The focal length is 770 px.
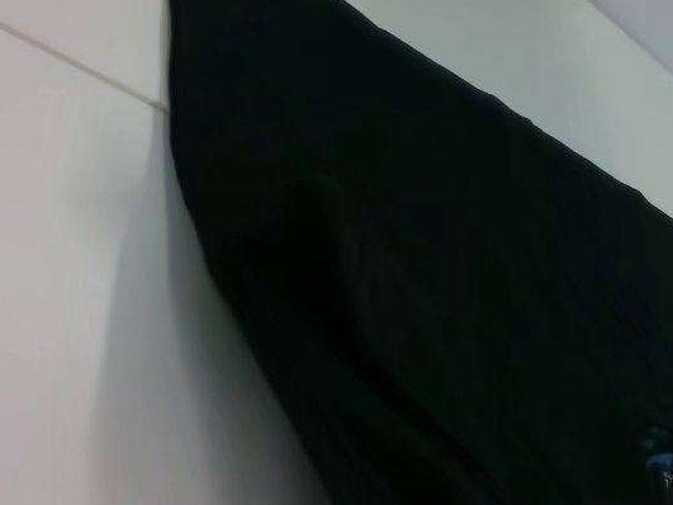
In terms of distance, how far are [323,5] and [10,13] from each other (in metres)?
0.200

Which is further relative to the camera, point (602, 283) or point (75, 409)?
point (602, 283)

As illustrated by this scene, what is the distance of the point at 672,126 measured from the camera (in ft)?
2.783

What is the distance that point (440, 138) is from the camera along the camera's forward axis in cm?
45.0

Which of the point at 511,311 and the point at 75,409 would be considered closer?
the point at 75,409

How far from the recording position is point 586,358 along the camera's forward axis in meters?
0.412

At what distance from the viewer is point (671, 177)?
73.7cm

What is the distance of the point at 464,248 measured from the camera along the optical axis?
39.5 centimetres

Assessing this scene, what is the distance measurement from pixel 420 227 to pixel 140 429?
0.194 metres

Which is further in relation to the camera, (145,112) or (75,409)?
(145,112)

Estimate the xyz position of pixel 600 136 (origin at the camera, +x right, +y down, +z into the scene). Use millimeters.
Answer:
(227, -100, 663)

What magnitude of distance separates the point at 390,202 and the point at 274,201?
81 mm

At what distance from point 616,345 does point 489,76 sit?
0.741ft

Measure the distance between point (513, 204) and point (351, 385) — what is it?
22.1cm

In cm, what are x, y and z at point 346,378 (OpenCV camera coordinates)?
(0.4, 4.6, 28.2)

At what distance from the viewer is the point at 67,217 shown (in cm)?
25.0

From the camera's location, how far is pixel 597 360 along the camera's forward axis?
42.0 centimetres

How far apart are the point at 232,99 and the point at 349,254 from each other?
84mm

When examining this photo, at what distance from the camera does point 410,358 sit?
1.029 feet

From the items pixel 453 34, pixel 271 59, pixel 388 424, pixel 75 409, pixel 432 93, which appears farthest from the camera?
pixel 453 34

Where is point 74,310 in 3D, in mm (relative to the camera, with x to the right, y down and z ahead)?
(-78, 17, 232)

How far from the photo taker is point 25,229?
23.7 centimetres

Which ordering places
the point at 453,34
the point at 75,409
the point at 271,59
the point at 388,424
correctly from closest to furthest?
the point at 75,409
the point at 388,424
the point at 271,59
the point at 453,34
